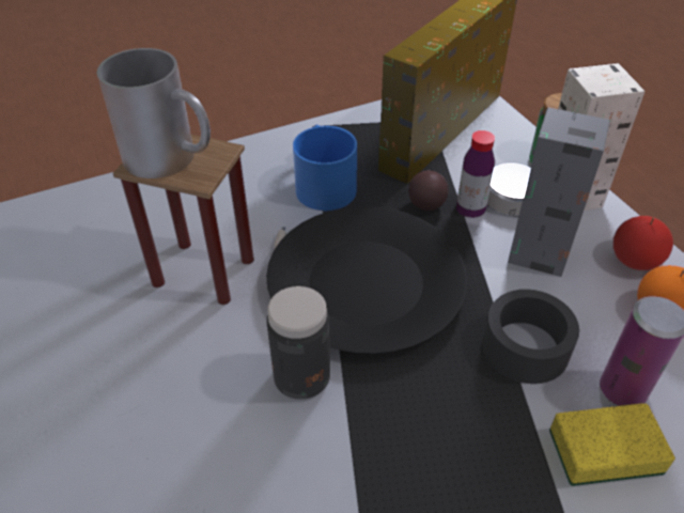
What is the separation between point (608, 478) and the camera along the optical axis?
2.244 feet

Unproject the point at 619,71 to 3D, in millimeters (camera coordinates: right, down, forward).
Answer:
(359, -240, 881)

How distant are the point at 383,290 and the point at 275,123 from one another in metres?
1.897

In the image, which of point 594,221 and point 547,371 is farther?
point 594,221

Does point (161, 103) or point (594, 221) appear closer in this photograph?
point (161, 103)

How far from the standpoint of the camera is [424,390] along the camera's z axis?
0.768 meters

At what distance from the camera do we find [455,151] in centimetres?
108.2

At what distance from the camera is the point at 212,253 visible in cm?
79.3

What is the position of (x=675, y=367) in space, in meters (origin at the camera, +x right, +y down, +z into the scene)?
(0.387, 0.128, 0.790)

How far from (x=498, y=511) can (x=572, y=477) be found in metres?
0.082

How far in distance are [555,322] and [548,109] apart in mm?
251

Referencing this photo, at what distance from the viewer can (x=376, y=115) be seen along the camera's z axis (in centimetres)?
115.1

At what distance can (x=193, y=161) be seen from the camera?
0.762m

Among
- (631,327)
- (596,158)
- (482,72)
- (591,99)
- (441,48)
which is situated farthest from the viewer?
(482,72)

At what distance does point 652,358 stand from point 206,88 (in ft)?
8.062

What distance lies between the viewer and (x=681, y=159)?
8.163ft

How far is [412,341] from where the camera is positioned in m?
0.792
